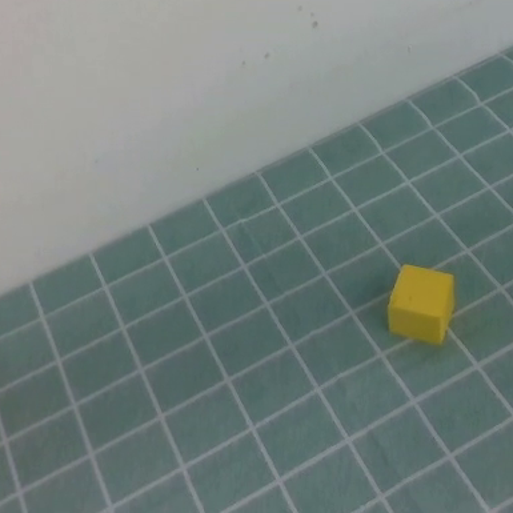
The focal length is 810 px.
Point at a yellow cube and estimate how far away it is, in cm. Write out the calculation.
Position in the image: (421, 296)
Edge pixels: (413, 337), (430, 270)
Size in pixels = √((430 - 413)² + (337 - 270)²) = 69 px
Real size ≈ 4.7 cm
Depth = focal length × real size / size in pixels = 810 × 4.7 / 69 = 55.2 cm
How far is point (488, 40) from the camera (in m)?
0.716
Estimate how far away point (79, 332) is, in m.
0.589
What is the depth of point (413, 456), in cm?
49.4
